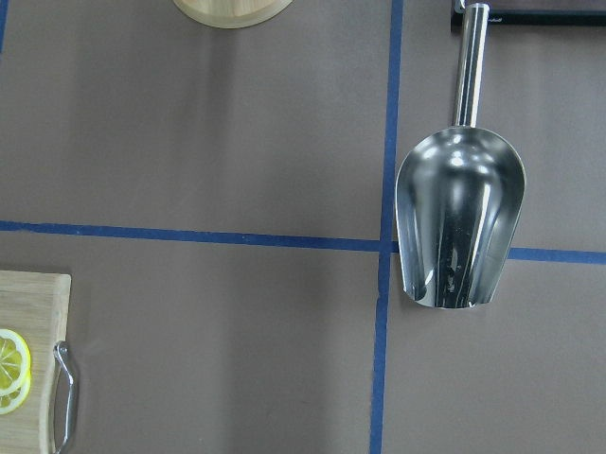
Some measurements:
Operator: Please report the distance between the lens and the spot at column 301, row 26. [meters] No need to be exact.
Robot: 0.41m.
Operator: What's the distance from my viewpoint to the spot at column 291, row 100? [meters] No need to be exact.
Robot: 0.40m.
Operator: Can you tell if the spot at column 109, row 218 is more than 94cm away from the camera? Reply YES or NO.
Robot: NO.
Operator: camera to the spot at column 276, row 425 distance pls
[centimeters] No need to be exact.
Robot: 38cm.
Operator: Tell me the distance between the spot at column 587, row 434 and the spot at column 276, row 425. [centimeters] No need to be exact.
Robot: 25cm.
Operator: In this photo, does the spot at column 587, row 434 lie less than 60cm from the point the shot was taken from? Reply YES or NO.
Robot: YES.
